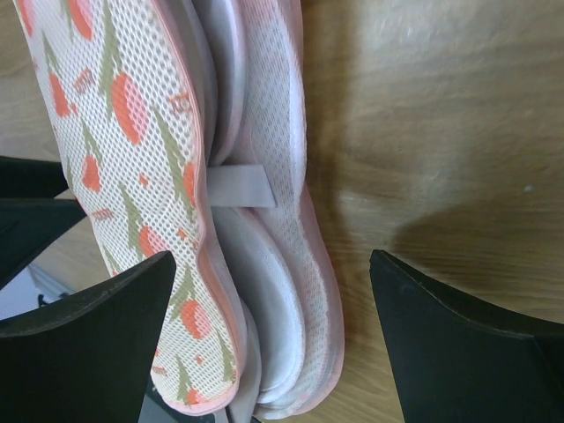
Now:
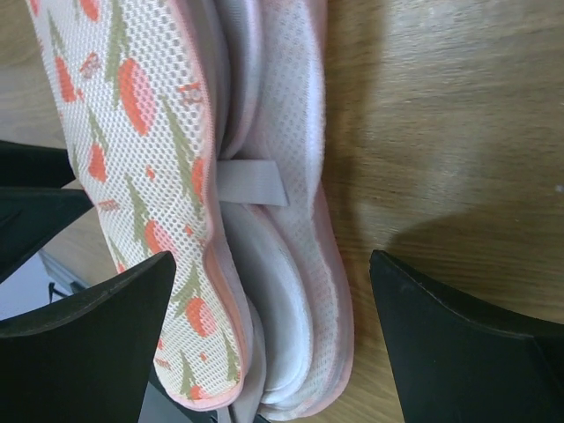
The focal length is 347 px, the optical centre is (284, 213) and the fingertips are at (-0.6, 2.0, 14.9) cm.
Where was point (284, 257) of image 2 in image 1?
[274, 256]
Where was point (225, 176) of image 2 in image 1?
[214, 182]
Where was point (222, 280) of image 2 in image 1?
[215, 280]
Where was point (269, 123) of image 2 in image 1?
[254, 130]
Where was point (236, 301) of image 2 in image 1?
[230, 300]
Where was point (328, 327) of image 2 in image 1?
[319, 322]
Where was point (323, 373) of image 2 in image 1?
[316, 367]
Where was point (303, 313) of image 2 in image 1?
[295, 309]
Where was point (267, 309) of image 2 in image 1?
[259, 308]
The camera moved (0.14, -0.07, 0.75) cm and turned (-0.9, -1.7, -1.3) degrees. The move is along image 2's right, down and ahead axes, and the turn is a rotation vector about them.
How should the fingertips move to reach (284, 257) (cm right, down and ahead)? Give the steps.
Same point in image 1: (274, 256)
Lens distortion: small
Corrected for the turn = (274, 256) rotated by (0.9, 1.7, 1.3) degrees = (283, 250)
Disparity in y = 250 - 257 = -7 px, too small to triangulate
Depth by eye ≈ 15.6 cm
Right of the camera = (x - centre x) × depth / focal length = (284 - 284) × 15.6 / 347 = 0.0 cm
Down from the camera = (y - centre y) × depth / focal length = (257 - 213) × 15.6 / 347 = 2.0 cm
From the fingertips = (right, down, depth) - fingertips = (0.0, 2.0, 15.6) - (-0.6, 2.0, 14.9) = (0.6, 0.0, 0.7) cm
Is that point where the fingertips would close? yes
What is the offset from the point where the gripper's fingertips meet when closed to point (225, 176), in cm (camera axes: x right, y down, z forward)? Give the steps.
Same point in image 1: (214, 182)
Lens distortion: small
Corrected for the turn = (214, 182) rotated by (0.9, 1.7, 1.3) degrees = (225, 175)
Disparity in y = 175 - 176 = -1 px, too small to triangulate
Depth by eye ≈ 15.5 cm
Right of the camera = (x - centre x) × depth / focal length = (225 - 284) × 15.5 / 347 = -2.6 cm
Down from the camera = (y - centre y) × depth / focal length = (176 - 213) × 15.5 / 347 = -1.7 cm
From the fingertips = (right, down, depth) - fingertips = (-2.6, -1.7, 15.5) - (-0.6, 2.0, 14.9) = (-2.0, -3.7, 0.6) cm
Is that point where the fingertips would close? no
